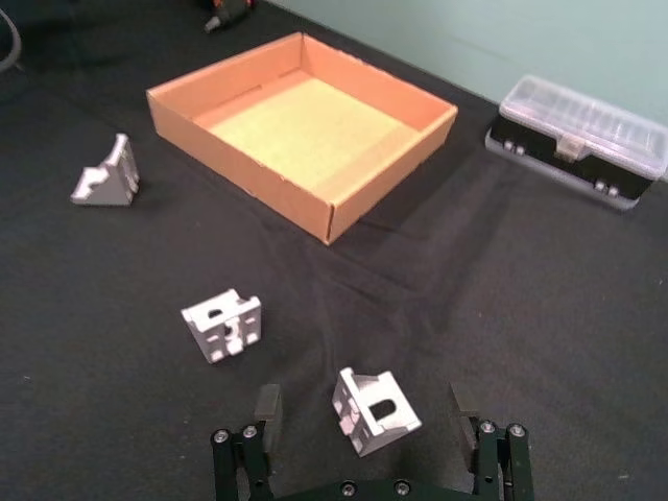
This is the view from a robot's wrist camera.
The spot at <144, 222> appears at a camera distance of 30.3 cm.
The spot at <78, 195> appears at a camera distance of 30.1 cm.
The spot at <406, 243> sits 32.6 cm from the camera.
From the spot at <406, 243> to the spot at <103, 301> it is 21.7 cm.
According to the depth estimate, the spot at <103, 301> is 25.7 cm from the camera.
